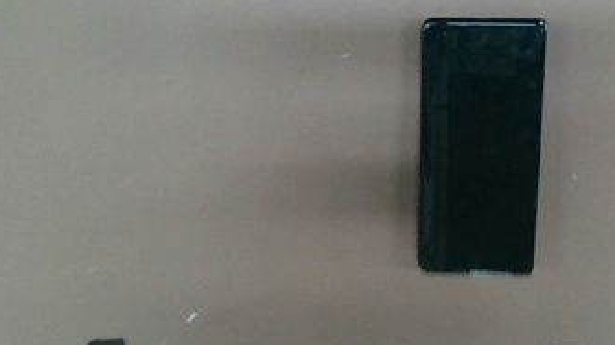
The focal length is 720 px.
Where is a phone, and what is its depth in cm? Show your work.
Pixel: (485, 146)
Edge pixels: (478, 271), (483, 18)
Apparent size = sqrt((483 - 478)^2 + (271 - 18)^2) = 253 px
True size: about 15.3 cm
Depth = focal length * true size / apparent size = 720 * 15.3 / 253 = 43.5 cm
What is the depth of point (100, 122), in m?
0.428
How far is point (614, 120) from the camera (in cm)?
42.8
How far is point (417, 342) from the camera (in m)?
0.462
